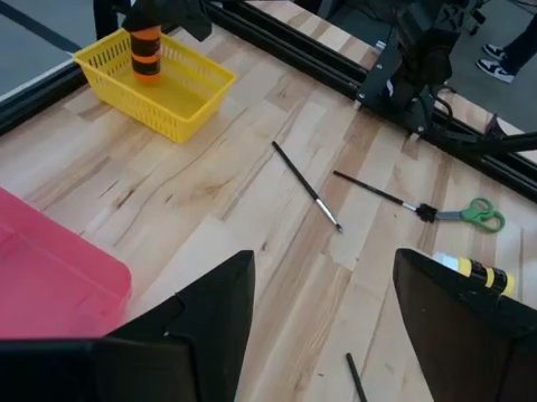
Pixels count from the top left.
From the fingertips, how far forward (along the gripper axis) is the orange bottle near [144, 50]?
36.2 centimeters
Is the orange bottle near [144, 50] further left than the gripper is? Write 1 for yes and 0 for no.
1
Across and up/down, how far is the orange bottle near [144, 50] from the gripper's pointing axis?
19.1 centimeters left / 8.1 centimeters up
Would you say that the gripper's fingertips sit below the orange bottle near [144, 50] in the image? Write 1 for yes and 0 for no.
1
